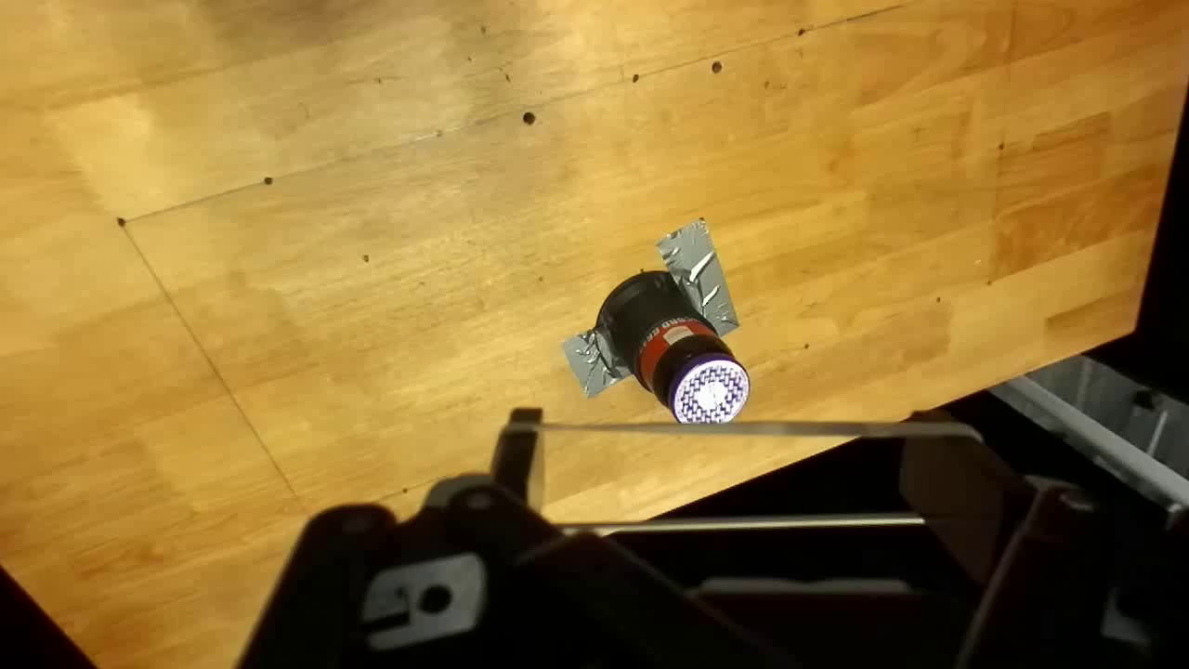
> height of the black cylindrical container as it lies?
13.0 cm.
